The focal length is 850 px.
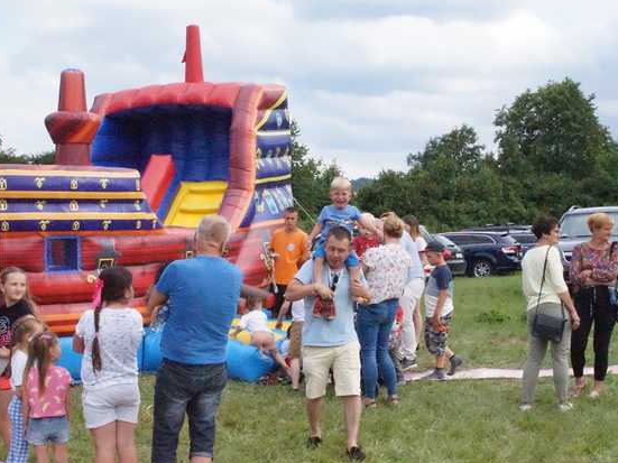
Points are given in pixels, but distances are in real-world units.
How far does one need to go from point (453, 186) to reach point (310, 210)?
313 inches

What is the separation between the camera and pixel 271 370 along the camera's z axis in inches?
313

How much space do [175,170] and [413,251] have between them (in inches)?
249

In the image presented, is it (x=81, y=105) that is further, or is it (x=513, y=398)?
(x=81, y=105)

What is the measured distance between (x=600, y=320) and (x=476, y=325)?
444cm

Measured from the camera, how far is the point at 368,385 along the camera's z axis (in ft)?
21.5

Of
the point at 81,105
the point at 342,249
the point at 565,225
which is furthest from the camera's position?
the point at 565,225

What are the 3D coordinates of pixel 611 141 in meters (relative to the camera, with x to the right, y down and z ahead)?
(18.88, -5.60, 53.09)

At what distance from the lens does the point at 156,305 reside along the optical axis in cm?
427

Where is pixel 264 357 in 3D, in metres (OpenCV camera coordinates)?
(-0.42, 1.16, 7.84)

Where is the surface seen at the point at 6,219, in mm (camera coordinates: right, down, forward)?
(-2914, -119, 8089)

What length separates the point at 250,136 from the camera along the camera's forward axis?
11.2m

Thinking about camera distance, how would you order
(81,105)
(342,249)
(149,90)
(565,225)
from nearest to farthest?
(342,249) < (81,105) < (149,90) < (565,225)

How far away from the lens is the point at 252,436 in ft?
19.8

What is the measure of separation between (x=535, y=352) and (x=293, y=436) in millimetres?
2048

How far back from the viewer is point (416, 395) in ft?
23.5

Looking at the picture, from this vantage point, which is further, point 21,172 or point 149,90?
point 149,90

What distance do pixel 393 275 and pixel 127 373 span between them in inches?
107

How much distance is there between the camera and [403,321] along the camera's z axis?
7819mm

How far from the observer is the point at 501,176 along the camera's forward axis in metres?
47.9

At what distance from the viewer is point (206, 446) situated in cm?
447

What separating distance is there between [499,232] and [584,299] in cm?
1787

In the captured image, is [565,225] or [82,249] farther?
[565,225]
